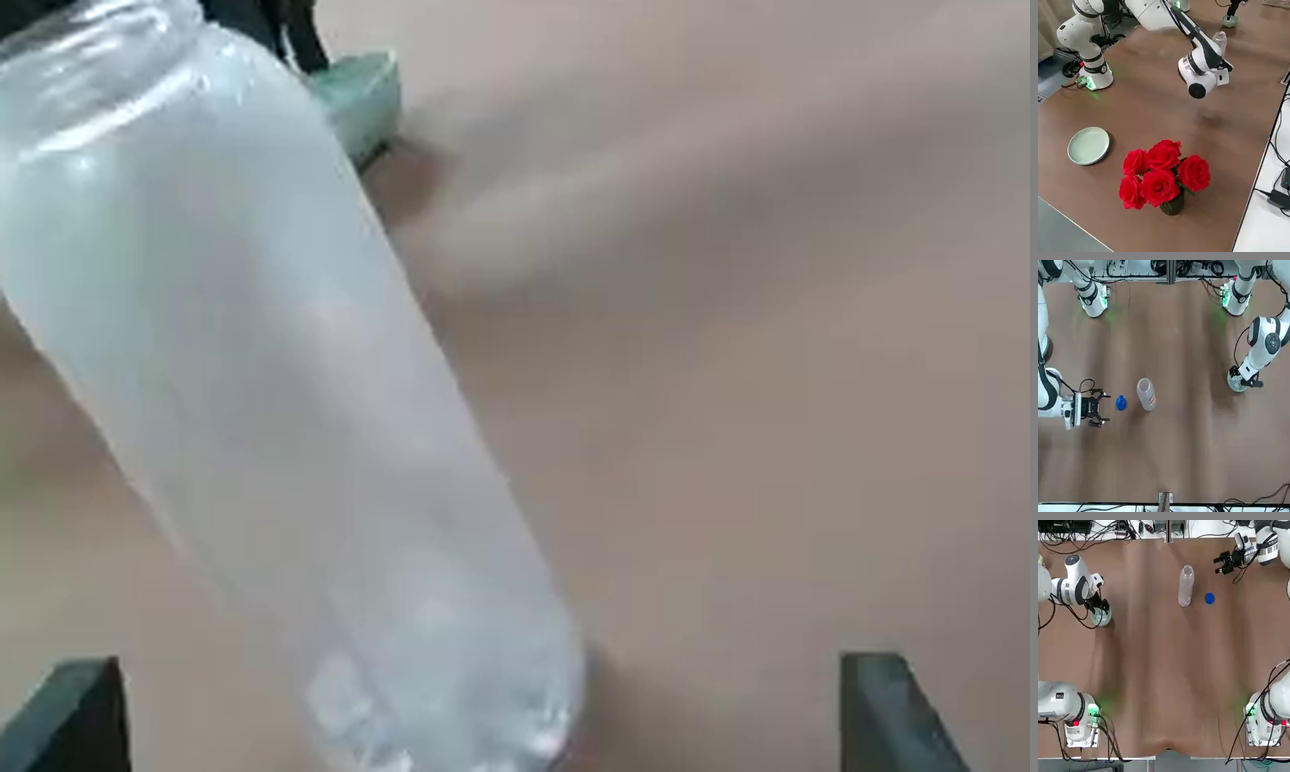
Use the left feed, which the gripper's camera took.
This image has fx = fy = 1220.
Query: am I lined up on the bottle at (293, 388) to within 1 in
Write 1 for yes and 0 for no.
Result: 0
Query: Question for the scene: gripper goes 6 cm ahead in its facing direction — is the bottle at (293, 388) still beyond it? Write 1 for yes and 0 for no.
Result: 1
